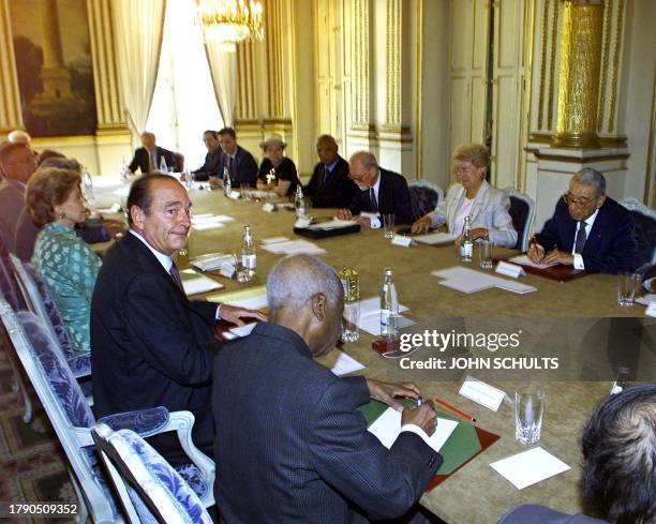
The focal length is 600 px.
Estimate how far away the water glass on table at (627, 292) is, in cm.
257.4
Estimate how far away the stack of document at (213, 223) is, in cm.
480.1
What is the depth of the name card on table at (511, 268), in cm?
306.2
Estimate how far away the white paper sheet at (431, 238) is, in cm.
387.5
